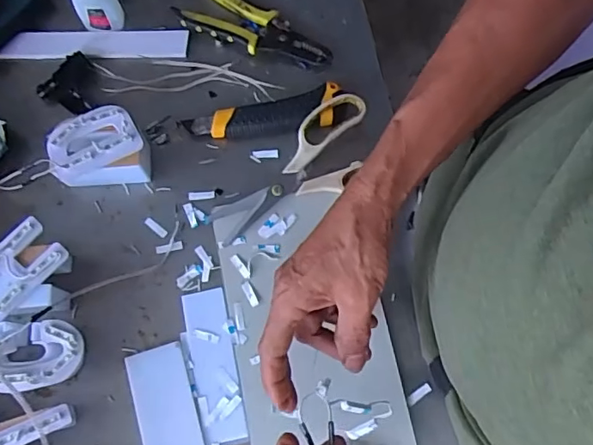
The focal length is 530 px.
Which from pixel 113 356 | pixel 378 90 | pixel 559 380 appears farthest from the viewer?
pixel 378 90

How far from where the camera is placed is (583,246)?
25.2 centimetres

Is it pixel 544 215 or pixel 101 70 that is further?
pixel 101 70

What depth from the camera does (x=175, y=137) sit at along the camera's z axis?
0.540 metres

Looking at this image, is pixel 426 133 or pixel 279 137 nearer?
pixel 426 133

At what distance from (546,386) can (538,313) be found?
0.113ft

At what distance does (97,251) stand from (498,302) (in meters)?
0.377

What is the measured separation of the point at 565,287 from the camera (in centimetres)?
25.4

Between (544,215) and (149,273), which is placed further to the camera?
(149,273)

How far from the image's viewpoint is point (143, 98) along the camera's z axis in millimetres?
555

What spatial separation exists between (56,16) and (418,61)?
997mm

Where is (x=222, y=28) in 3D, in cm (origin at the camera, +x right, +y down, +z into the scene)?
(-7.7, -20.2, 55.4)

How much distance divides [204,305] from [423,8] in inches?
48.59

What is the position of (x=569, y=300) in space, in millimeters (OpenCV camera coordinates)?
(130, 37, 253)

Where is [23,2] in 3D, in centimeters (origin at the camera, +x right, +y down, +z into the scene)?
(-29.4, -23.8, 57.4)

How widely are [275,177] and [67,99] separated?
0.757 feet

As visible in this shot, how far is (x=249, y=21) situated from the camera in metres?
0.570

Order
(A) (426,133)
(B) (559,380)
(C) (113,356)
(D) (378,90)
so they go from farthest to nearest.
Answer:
(D) (378,90) → (C) (113,356) → (A) (426,133) → (B) (559,380)

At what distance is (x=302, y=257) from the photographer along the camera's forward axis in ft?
1.166

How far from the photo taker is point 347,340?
367mm

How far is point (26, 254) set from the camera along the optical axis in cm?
47.0

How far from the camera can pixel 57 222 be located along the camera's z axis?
1.714 ft

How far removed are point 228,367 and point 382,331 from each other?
0.141 metres
